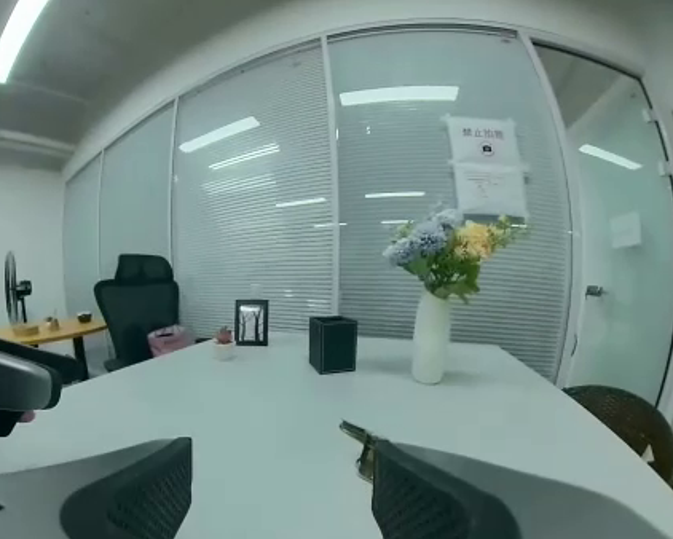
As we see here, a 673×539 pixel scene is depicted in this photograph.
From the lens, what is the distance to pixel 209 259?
4.245 ft

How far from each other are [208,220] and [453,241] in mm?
1319

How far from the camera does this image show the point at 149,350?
1016mm

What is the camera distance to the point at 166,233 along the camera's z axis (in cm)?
138.3

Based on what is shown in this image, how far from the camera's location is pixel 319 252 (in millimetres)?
1153

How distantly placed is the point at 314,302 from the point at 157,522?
1114mm

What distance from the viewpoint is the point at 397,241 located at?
47.9cm

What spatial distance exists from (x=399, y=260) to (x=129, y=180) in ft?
7.05

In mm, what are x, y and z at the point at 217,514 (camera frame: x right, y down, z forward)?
(-91, 206, 121)

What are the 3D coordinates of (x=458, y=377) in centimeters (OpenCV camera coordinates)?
(28.2, 22.4, 49.5)

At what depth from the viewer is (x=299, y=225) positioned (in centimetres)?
118.4

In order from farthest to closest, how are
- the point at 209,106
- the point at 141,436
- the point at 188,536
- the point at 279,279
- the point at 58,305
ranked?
the point at 58,305 → the point at 209,106 → the point at 279,279 → the point at 141,436 → the point at 188,536

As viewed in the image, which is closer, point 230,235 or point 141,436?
point 141,436

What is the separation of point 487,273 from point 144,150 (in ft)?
7.67

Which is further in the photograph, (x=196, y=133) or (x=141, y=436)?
(x=196, y=133)

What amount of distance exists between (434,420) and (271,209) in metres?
1.15

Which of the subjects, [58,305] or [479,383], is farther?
[58,305]

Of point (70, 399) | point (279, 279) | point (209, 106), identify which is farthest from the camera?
point (209, 106)

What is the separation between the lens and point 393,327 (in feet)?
3.50

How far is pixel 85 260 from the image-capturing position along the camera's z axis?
5.422 feet

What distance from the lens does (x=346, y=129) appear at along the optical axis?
1.17 m

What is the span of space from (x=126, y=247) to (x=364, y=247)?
178.5 centimetres

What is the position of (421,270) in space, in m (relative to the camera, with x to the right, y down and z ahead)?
(0.161, -0.001, 0.465)
